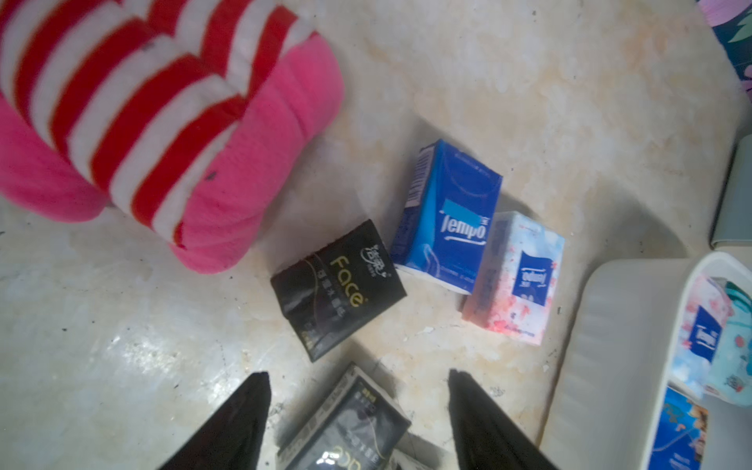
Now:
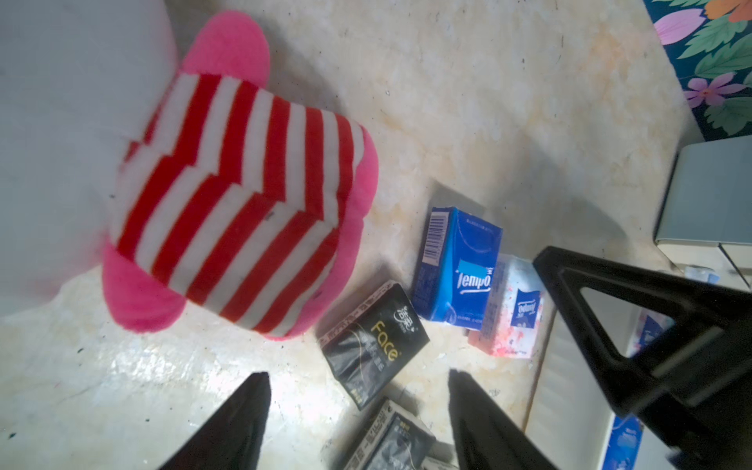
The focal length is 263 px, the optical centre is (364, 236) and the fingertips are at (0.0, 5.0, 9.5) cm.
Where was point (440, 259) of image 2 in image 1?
[421, 197]
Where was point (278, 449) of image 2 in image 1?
[215, 401]
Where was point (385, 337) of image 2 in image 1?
[348, 276]
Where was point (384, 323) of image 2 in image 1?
[348, 259]
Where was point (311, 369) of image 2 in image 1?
[264, 311]
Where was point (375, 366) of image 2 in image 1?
[333, 308]
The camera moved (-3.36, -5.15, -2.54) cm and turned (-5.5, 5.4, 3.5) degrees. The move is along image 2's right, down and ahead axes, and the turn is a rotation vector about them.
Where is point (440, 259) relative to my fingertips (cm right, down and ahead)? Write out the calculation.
Same point in image 1: (421, 197)
Lens distortion: small
Without the rotation = (421, 197) rotated by (5.5, -5.4, -3.5) degrees = (393, 169)
Shift in y = 169 - 259 = -90 px
Pixels from centre = 169 - 236 = -67 px
Depth = (focal length * move down - pixels from centre * move ahead) / shift = (263 * (-5.15) - (-67) * (-2.54)) / (-90) = (-1354.45 - 170.18) / (-90) = -1524.63 / (-90) = 16.9 cm
Right of the camera = (x - centre x) * depth / focal length = (440 - 364) * 16.9 / 263 = 4.9 cm
Down from the camera = (y - centre y) * depth / focal length = (259 - 236) * 16.9 / 263 = 1.5 cm
Offset = (right, down, depth) - fingertips = (4.9, 1.5, 16.9) - (0.0, 5.0, 9.5) = (4.9, -3.5, 7.4) cm
Would the fingertips close on that exact spot? no
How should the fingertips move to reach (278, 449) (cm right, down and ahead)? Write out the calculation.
Same point in image 1: (215, 401)
Lens distortion: small
Without the rotation = (215, 401) rotated by (5.5, -5.4, -3.5) degrees = (200, 385)
Shift in x = 200 - 278 = -78 px
Pixels from centre = 200 - 364 = -164 px
Depth = (focal length * move right - pixels from centre * move ahead) / shift = (263 * (-3.36) - (-164) * (-2.54)) / (-78) = (-883.68 - 416.56) / (-78) = -1300.24 / (-78) = 16.7 cm
Right of the camera ≈ -5.5 cm
Down from the camera ≈ 12.7 cm
Offset = (right, down, depth) - fingertips = (-5.5, 12.7, 16.7) - (0.0, 5.0, 9.5) = (-5.5, 7.7, 7.2) cm
Would the fingertips close on that exact spot? no
